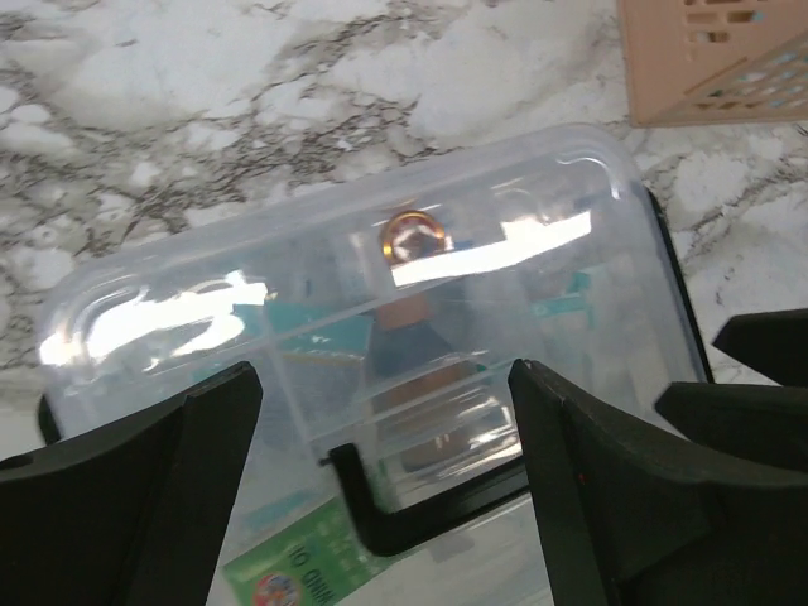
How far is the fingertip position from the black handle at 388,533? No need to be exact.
The gap between the jaw tips and the black handle at 388,533 is about 6 cm.
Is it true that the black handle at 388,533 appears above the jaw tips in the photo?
No.
